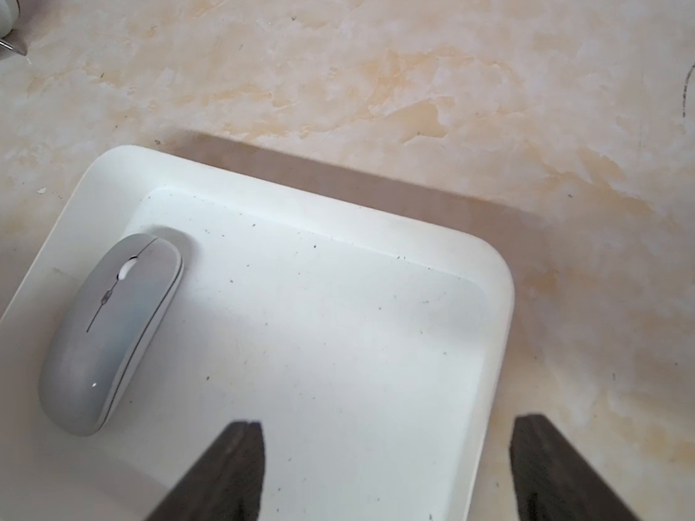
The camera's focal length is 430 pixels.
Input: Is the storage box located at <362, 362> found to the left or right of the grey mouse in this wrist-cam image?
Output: right
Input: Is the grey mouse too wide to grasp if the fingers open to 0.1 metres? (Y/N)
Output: N
